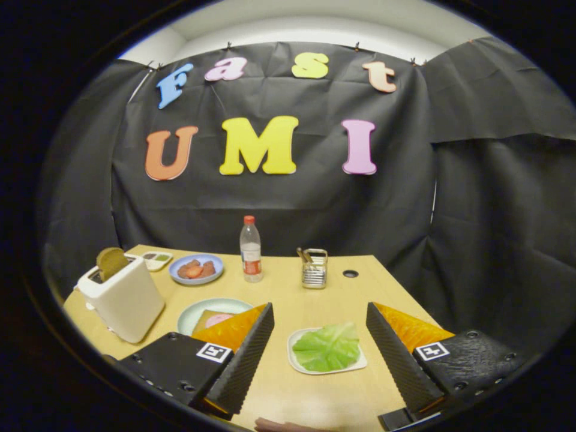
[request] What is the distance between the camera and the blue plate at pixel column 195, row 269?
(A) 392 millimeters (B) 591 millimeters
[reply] (B)
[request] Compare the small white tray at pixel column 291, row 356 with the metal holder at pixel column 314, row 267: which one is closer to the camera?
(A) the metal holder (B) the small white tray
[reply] (B)
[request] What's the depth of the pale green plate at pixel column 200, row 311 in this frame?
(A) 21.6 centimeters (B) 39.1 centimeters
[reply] (B)
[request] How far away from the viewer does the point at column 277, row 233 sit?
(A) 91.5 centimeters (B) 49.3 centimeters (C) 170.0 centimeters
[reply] (A)
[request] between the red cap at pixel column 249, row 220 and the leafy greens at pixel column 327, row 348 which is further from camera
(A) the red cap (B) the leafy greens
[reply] (A)
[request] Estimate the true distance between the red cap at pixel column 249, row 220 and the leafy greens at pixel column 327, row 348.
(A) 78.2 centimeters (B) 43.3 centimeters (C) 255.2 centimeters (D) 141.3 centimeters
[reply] (B)
